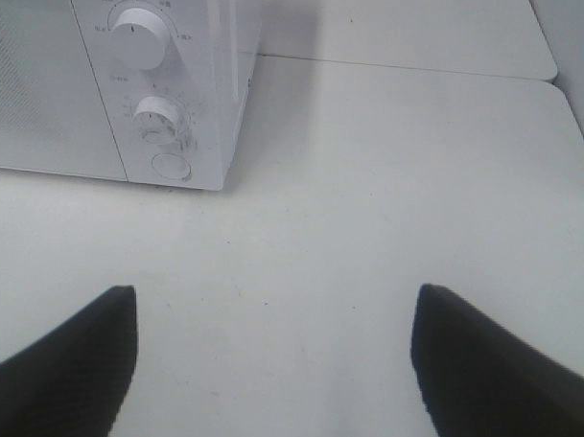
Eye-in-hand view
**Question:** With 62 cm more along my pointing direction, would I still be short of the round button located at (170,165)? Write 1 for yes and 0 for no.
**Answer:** 0

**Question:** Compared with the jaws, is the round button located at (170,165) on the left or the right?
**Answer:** left

